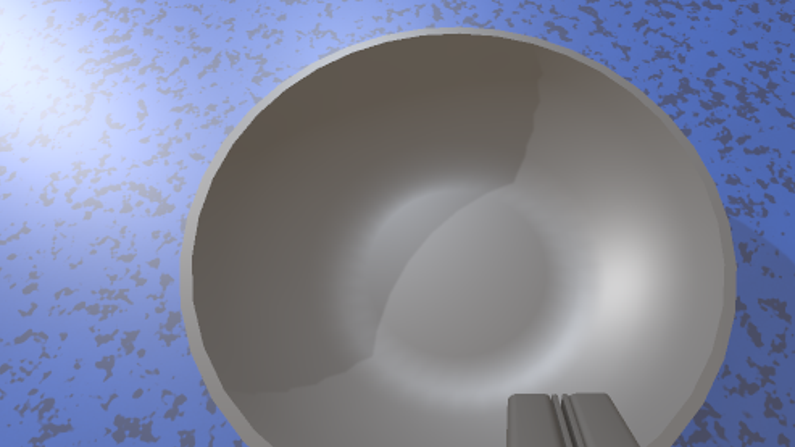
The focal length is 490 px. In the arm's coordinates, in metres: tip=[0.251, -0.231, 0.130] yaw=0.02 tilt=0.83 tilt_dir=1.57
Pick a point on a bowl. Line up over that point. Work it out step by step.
Bowl: pixel (450, 268)
Going straight down, the gripper lands at: (522, 436)
Offset right in the image ≈ -0.018 m
Offset up in the image ≈ 0.051 m
Image right, in the arm's axes = (cos(yaw), sin(yaw)) = (cos(0.02), sin(0.02)) = (1.000, 0.020)
Image up, in the arm's axes = (-sin(yaw), cos(yaw)) = (-0.020, 1.000)
Move = offset right × image right + offset up × image up = -0.018 × (1.000, 0.020) + 0.051 × (-0.020, 1.000) = (-0.019, 0.051) m
New position = tip + move = (0.251, -0.231) + (-0.019, 0.051) = (0.232, -0.180) m
Distance to move = √((-0.019)² + 0.051²) = 0.054 m
Lined up to begin with (within 0.02 m)? 0.054 ≥ 0.02, so no
